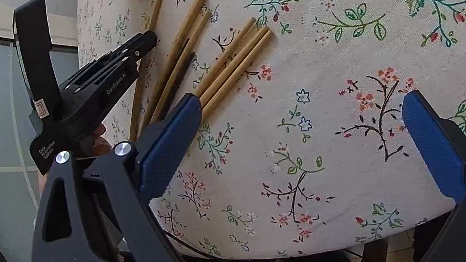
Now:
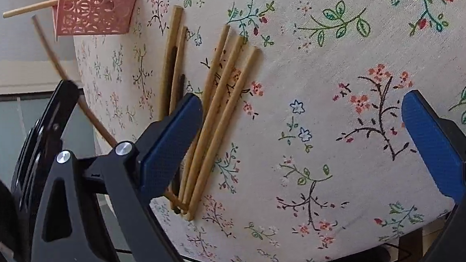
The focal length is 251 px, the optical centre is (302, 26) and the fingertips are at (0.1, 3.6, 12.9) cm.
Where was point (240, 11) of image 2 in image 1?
out of view
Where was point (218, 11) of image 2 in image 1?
out of view
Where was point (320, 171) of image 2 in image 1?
[313, 162]
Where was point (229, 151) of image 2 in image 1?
[223, 131]
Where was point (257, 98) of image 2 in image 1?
[264, 82]
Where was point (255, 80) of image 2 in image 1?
[266, 65]
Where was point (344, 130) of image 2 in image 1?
[344, 125]
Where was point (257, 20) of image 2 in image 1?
[279, 8]
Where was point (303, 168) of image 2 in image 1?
[296, 157]
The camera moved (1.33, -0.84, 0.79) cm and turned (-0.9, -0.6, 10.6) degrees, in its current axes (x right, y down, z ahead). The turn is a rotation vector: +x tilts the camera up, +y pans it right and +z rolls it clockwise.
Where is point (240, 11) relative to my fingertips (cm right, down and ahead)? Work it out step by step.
In image 1: out of view, so can't triangulate
Depth ≈ 17.1 cm
Right of the camera ≈ -4.4 cm
Down from the camera ≈ -1.1 cm
From the fingertips = (right, down, depth) − fingertips = (-4.4, -1.1, 17.1) − (0.1, 3.6, 12.9) = (-4.5, -4.7, 4.2) cm
Between the fingers? no
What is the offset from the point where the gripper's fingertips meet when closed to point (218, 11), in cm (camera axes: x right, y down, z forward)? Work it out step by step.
In image 1: out of view, so can't triangulate
Depth ≈ 18.1 cm
Right of the camera ≈ -6.3 cm
Down from the camera ≈ -1.1 cm
From the fingertips = (right, down, depth) − fingertips = (-6.3, -1.1, 18.1) − (0.1, 3.6, 12.9) = (-6.4, -4.7, 5.2) cm
Between the fingers? no
